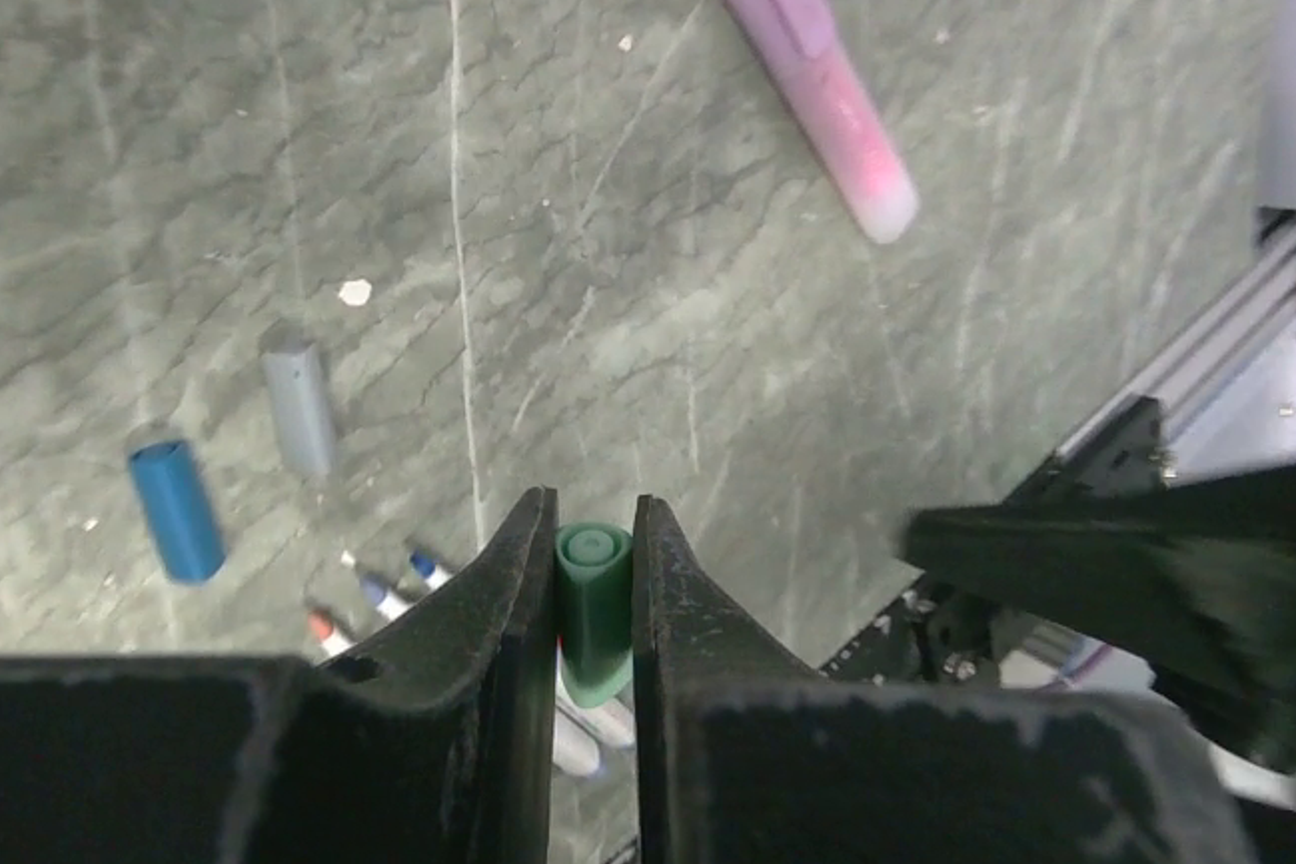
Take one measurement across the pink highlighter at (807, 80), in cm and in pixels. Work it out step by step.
Physical size ~ 2.2 cm
Opposite edges: (783, 94), (848, 59)
Apparent size = sqrt((848 - 783)**2 + (94 - 59)**2) = 74 px
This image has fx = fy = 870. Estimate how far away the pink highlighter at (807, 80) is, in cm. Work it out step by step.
Depth = focal length * physical size / apparent size = 870 * 2.2 / 74 = 25.9 cm
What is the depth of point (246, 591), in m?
0.208
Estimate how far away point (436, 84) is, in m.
0.203
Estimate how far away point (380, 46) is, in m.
0.194
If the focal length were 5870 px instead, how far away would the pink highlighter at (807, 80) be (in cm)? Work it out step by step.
Depth = focal length * physical size / apparent size = 5870 * 2.2 / 74 = 174.5 cm
